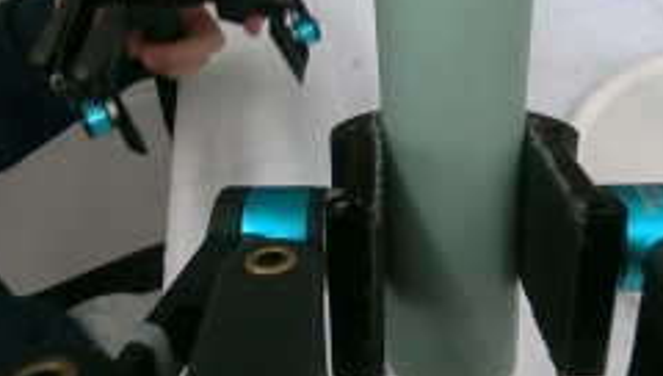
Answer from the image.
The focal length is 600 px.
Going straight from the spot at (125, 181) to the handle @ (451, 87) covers 1.338m.
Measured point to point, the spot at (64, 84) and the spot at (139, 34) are 0.085m apart.
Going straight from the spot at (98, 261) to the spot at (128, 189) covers 0.170m.
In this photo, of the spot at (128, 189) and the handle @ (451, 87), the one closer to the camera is the handle @ (451, 87).
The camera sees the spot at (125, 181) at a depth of 1.336m.
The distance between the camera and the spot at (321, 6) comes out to 0.510m.
